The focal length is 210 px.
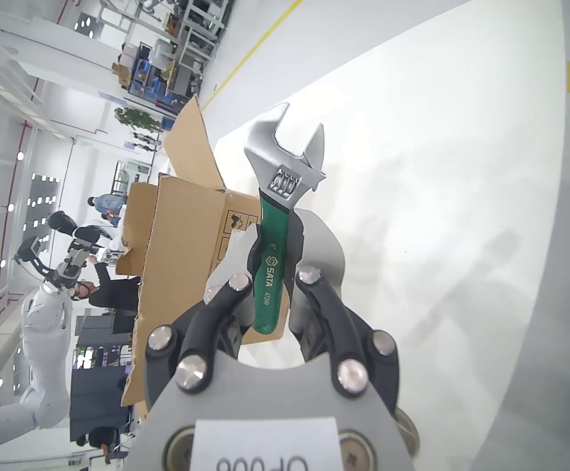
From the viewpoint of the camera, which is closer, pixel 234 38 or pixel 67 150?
pixel 234 38

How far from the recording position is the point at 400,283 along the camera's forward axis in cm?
22.9

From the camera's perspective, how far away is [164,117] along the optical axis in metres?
4.936

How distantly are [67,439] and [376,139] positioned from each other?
657.9cm

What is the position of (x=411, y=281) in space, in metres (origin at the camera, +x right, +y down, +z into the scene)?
(0.142, 0.058, 0.221)

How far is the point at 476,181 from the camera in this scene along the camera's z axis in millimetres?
184

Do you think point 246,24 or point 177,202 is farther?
point 246,24

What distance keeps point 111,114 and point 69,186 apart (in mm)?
2185

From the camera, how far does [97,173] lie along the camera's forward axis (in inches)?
221.93

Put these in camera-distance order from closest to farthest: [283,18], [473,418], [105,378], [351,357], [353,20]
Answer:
[351,357]
[473,418]
[353,20]
[283,18]
[105,378]

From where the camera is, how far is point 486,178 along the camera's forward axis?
0.178 metres

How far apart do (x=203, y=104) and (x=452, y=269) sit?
189.08 inches

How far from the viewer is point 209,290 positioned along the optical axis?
0.084 metres

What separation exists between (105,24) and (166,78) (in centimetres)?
188.6

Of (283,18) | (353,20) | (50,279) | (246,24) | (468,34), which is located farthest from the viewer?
(246,24)

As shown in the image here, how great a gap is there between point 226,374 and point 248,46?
3.507 metres

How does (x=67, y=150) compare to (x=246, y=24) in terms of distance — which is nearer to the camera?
(x=246, y=24)

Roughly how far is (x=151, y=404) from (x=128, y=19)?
631.3 cm

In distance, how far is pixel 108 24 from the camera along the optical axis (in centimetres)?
393.2

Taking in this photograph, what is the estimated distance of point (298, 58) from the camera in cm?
163.4

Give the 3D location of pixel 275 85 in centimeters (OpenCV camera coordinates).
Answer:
(-2.3, -126.1, 186.5)

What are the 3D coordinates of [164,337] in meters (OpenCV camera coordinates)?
(-0.037, 0.036, 0.069)

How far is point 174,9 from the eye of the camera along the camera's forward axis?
11.622 ft
